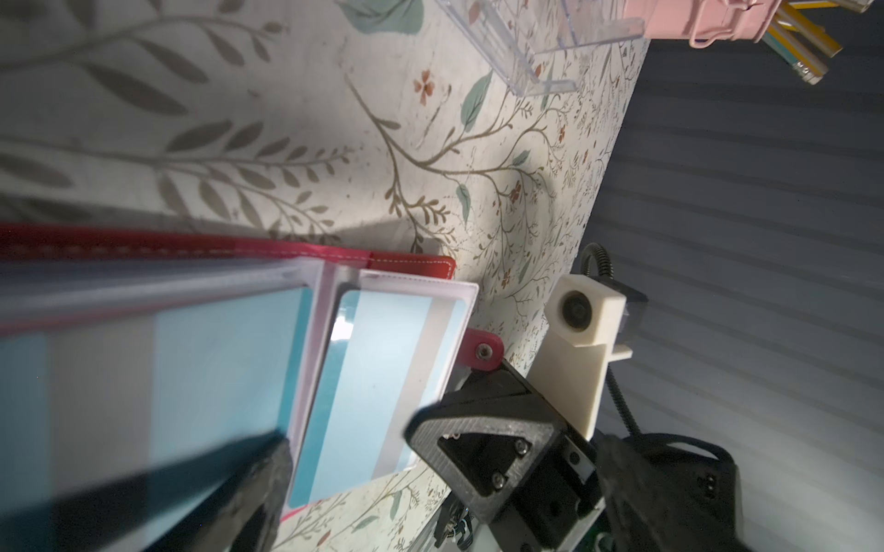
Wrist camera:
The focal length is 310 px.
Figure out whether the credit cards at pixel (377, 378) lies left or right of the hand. Left, I think.
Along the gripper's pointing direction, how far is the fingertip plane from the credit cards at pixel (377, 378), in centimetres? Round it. That'd be 3 centimetres.
